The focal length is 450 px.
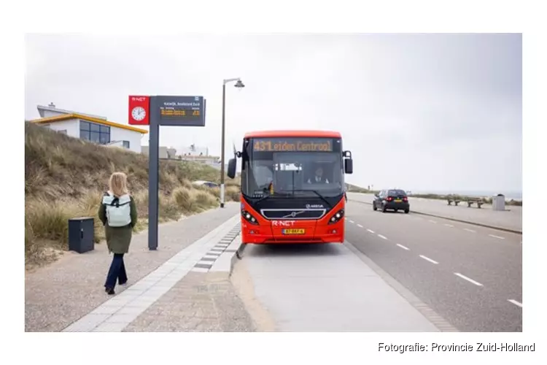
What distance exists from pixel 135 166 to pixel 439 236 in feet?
64.0

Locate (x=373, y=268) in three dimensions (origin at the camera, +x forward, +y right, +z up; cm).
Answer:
(890, 195, -168)

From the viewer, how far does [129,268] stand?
8.15 metres

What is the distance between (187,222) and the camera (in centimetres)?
1825

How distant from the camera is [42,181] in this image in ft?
58.6

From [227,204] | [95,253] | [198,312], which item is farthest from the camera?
[227,204]

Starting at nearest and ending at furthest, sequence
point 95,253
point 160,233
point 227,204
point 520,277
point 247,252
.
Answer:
1. point 520,277
2. point 95,253
3. point 247,252
4. point 160,233
5. point 227,204

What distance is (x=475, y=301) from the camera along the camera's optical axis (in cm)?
623

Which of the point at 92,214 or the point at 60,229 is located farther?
the point at 92,214

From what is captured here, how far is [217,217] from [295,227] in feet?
39.8

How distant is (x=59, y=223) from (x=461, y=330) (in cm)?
861

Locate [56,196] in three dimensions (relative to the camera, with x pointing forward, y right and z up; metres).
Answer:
(17.48, -8.37, -0.52)

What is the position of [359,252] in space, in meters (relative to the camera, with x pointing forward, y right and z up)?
(11.16, 2.11, -1.72)

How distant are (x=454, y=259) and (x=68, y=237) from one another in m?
8.47

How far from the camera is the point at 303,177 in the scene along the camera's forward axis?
10328 mm

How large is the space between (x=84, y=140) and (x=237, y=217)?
10983 mm

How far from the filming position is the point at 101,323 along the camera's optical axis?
16.3ft

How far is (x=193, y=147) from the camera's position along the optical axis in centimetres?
4766

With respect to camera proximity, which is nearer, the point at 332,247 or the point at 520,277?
the point at 520,277

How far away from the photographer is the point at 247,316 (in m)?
5.50

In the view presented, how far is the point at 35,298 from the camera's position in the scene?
5.87m

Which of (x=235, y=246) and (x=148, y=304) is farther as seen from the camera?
(x=235, y=246)

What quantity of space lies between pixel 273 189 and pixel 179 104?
9.51 feet
